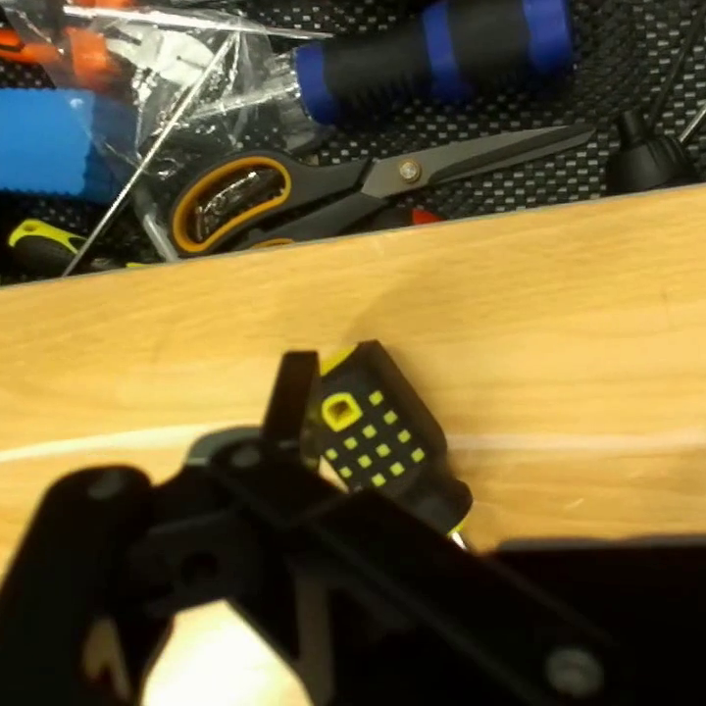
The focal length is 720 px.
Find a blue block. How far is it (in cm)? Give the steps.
Position in the image: (47, 124)
Edge pixels: (53, 196), (63, 89)
Apparent span = √((63 - 53)² + (196 - 89)²) = 107 px
True span ≈ 4.6 cm
Distance from the camera = focal length × true span / apparent span = 720 × 4.6 / 107 = 31.0 cm
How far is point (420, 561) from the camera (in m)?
0.085
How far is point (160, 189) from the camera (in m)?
0.329
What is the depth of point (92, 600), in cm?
8.4
